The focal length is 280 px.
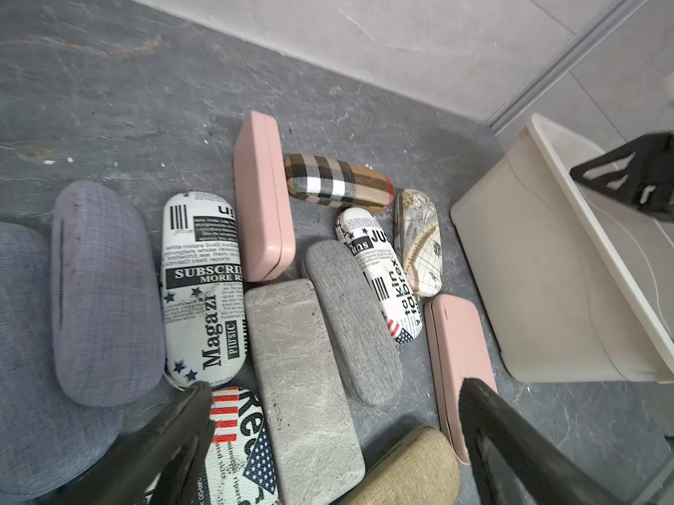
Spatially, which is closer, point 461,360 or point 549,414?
point 461,360

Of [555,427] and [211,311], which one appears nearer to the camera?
[211,311]

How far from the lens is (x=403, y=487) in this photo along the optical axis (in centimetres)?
23.4

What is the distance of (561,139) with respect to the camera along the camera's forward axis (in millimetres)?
420

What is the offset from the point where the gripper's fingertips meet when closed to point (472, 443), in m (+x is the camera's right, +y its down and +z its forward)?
(0.041, 0.008, -0.009)

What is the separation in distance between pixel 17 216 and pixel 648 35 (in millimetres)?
982

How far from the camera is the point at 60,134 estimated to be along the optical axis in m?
0.265

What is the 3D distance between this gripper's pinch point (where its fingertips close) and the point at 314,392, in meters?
0.153

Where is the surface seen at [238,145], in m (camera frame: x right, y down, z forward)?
(-0.111, -0.114, 0.315)

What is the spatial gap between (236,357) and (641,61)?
862mm

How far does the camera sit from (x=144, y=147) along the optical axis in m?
0.298

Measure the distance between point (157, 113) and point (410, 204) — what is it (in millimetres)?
335

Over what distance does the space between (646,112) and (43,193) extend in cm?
92.8

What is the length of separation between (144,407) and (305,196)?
23.8cm

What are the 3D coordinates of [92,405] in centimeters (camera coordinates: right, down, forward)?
(-13.8, 8.1, 16.2)

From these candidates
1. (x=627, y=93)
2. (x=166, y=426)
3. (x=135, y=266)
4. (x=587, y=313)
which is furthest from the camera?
(x=627, y=93)

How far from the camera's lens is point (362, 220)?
13.52 inches

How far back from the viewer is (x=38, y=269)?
7.38 inches

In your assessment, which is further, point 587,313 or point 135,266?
point 587,313

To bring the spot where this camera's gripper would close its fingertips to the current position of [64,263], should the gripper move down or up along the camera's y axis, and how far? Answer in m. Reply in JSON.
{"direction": "up", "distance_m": 0.040}

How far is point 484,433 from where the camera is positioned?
82 millimetres

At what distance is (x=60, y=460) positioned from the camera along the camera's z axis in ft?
0.510

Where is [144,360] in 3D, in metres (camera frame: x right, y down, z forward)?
(-0.124, 0.065, 0.185)

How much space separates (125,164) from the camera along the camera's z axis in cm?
28.0

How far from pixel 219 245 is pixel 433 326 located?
10.06 inches

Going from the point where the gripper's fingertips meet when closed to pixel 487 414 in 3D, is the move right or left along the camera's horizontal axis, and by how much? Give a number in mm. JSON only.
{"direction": "right", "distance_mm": 43}

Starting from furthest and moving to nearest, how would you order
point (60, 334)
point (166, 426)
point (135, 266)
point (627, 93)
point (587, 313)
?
point (627, 93) > point (587, 313) > point (135, 266) > point (60, 334) > point (166, 426)
